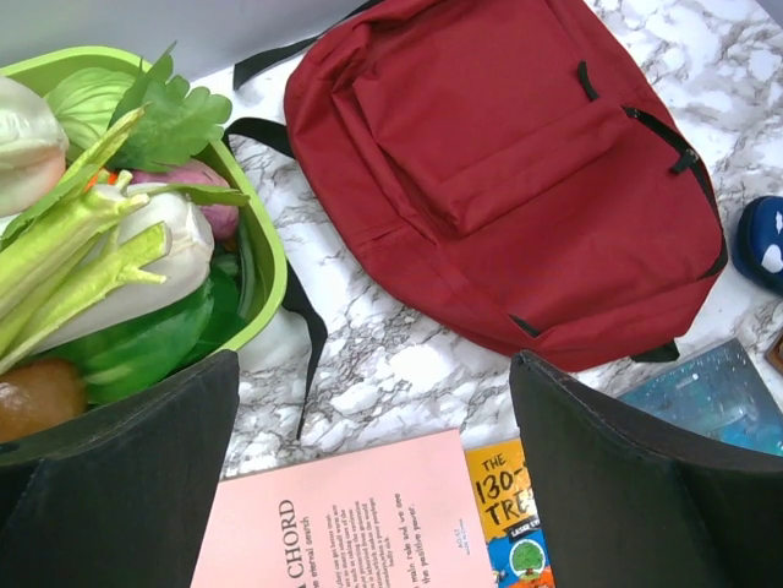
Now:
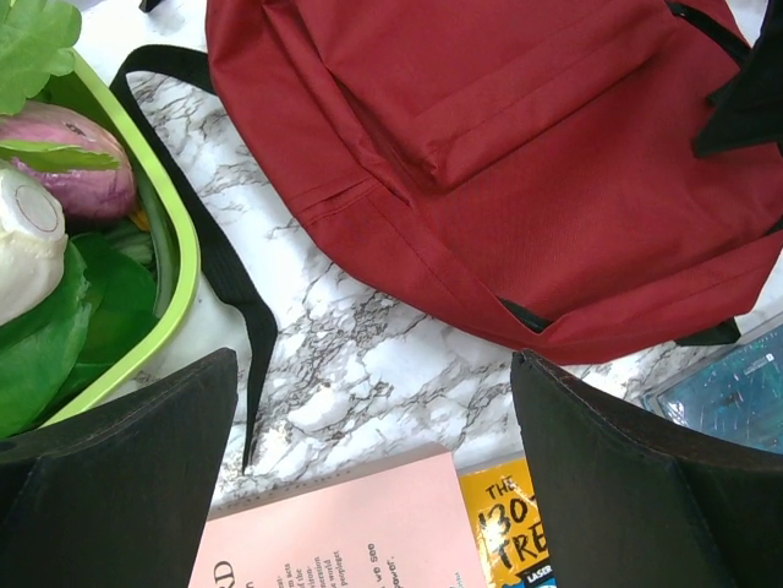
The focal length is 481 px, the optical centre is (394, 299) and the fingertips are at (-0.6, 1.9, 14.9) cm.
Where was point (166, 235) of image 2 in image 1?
[252, 256]
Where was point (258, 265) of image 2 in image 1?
[312, 284]
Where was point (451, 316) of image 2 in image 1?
[469, 326]
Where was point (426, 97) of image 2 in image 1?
[450, 168]
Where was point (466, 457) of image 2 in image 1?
[466, 441]
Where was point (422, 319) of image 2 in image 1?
[436, 333]
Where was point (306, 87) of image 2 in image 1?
[360, 155]
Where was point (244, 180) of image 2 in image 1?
[303, 219]
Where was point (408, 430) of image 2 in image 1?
[422, 418]
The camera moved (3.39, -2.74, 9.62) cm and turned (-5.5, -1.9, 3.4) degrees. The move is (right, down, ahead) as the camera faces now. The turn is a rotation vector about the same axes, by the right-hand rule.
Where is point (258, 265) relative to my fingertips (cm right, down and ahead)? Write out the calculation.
In image 1: (312, 284)
Lens distortion: small
Without the rotation = (312, 284) rotated by (5.5, 1.9, -3.4) degrees = (326, 242)
Disparity in x = 326 - 258 = 68 px
Pixels from centre = 326 - 394 = -68 px
Depth = (focal length · move right - pixels from centre · move ahead) / disparity = (481 · 3.39 - (-68) · 9.62) / 68 = (1630.59 - (-654.16)) / 68 = 2284.75 / 68 = 33.6 cm
Right of the camera = (x - centre x) · depth / focal length = (258 - 394) · 33.6 / 481 = -9.5 cm
Down from the camera = (y - centre y) · depth / focal length = (265 - 299) · 33.6 / 481 = -2.4 cm
Offset = (right, down, depth) - fingertips = (-9.5, -2.4, 33.6) - (-0.6, 1.9, 14.9) = (-8.9, -4.3, 18.7) cm
Between the fingers? no
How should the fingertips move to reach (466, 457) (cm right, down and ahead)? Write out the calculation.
In image 1: (466, 441)
Lens distortion: small
Without the rotation = (466, 441) rotated by (5.5, 1.9, -3.4) degrees = (487, 388)
Disparity in y = 388 - 457 = -69 px
Pixels from centre = 388 - 299 = 89 px
Depth = (focal length · move down - pixels from centre · move ahead) / disparity = (481 · (-2.74) - 89 · 9.62) / (-69) = (-1317.94 - 856.18) / (-69) = -2174.12 / (-69) = 31.5 cm
Right of the camera = (x - centre x) · depth / focal length = (466 - 394) · 31.5 / 481 = 4.7 cm
Down from the camera = (y - centre y) · depth / focal length = (457 - 299) · 31.5 / 481 = 10.3 cm
Offset = (right, down, depth) - fingertips = (4.7, 10.3, 31.5) - (-0.6, 1.9, 14.9) = (5.3, 8.4, 16.6) cm
Between the fingers? no
